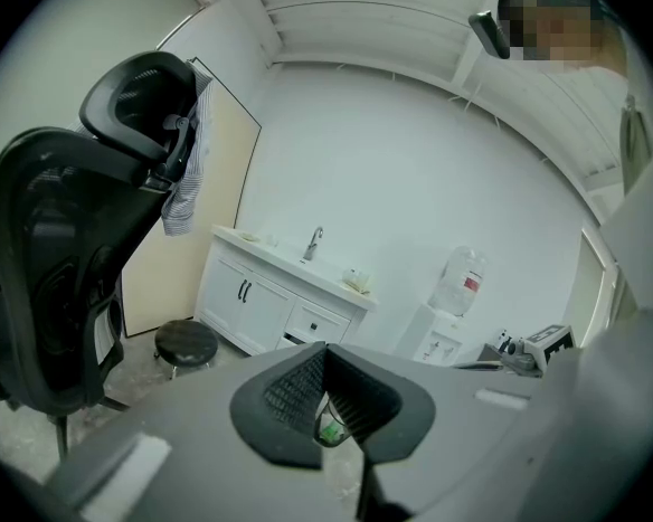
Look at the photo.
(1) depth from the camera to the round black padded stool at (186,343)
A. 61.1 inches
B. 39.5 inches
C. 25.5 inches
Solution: C.
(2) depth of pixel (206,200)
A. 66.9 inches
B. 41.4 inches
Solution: B.
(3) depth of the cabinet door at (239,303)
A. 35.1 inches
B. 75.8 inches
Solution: A.
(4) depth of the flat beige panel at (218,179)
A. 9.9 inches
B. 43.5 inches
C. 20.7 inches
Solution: B.
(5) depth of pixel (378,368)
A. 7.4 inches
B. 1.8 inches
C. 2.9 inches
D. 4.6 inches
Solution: C.
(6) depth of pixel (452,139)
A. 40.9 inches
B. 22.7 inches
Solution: A.
